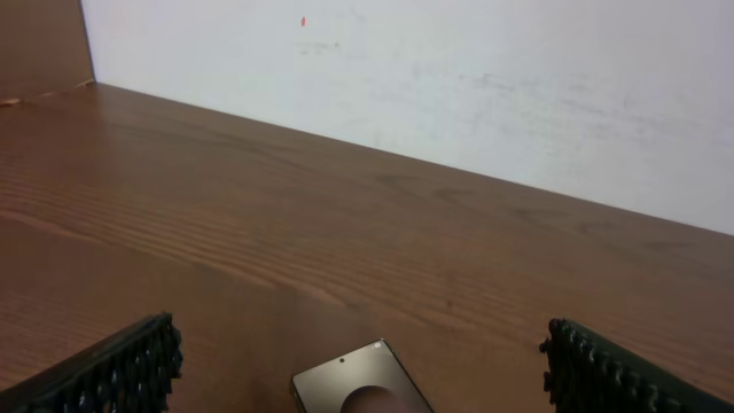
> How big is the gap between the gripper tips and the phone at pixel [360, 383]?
7.1 inches
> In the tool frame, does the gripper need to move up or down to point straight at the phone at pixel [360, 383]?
down
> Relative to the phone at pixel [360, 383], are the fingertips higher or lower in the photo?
higher
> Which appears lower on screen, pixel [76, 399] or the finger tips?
pixel [76, 399]
